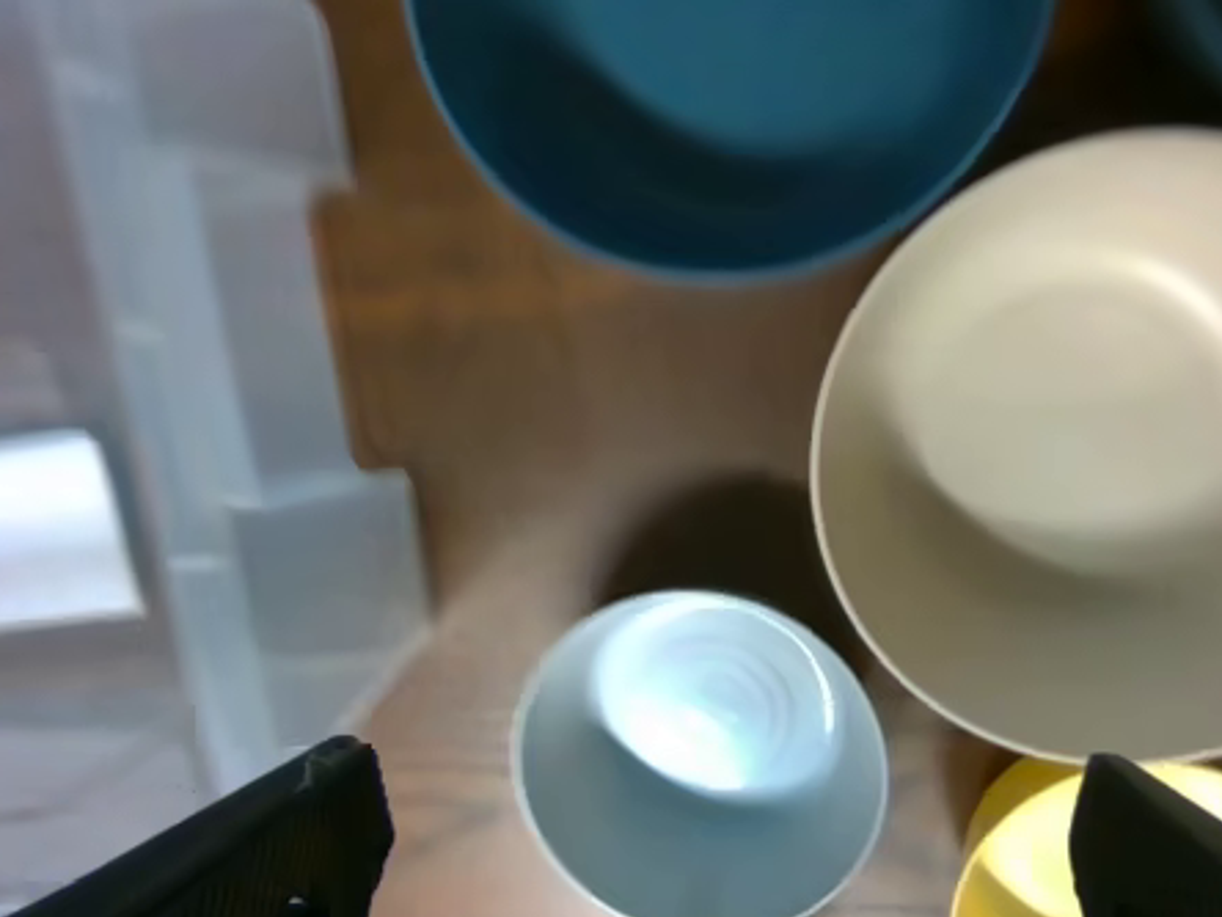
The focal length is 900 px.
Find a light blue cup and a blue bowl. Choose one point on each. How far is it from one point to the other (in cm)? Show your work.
Light blue cup: at (697, 747), depth ≈ 33.0 cm
Blue bowl: at (719, 136), depth ≈ 28.6 cm
Gap across the image ≈ 20.9 cm
Depth gap = 33.0 - 28.6 = 4.4 cm
Total distance = √(gap across the image² + depth gap²) = √(20.9² + 4.4²) = 21.4 cm
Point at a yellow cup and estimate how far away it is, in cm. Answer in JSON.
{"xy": [1014, 910], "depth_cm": 32.3}
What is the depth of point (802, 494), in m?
0.306
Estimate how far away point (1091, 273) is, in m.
0.280
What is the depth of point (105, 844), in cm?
37.2
